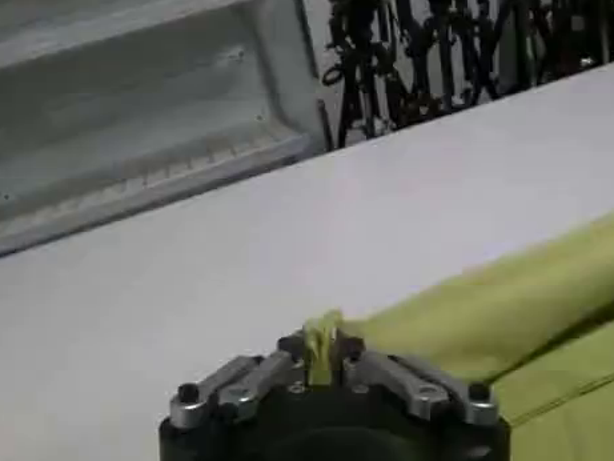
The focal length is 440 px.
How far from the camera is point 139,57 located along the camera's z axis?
1269 millimetres

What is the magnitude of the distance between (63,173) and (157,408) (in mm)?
1256

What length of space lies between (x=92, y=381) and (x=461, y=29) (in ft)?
4.598

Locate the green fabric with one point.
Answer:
(321,344)

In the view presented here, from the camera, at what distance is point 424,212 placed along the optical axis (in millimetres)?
422

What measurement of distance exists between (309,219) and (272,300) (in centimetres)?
14.7

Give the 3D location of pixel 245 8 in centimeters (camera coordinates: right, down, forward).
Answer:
(-18.0, -64.8, 128.5)

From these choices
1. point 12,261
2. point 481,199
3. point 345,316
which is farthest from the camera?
point 12,261

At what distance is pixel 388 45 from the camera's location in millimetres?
1126

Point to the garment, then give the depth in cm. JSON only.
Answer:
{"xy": [558, 307], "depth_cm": 25.5}

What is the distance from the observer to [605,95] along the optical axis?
0.616 metres

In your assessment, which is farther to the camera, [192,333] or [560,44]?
[560,44]

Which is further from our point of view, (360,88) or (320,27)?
(320,27)

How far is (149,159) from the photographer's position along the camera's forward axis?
1.292 m

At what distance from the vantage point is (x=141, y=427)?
9.90 inches

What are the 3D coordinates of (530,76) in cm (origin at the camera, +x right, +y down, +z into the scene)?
(69.7, -47.9, 139.3)

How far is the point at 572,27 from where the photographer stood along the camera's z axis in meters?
1.357

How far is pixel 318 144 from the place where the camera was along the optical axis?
1042mm

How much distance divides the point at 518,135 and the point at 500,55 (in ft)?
3.652
